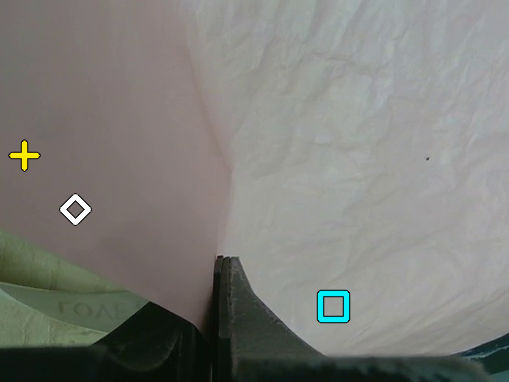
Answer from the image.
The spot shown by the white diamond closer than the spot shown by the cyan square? yes
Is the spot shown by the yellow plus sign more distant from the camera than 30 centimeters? no
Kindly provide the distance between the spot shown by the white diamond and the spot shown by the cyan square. 17.5 centimeters
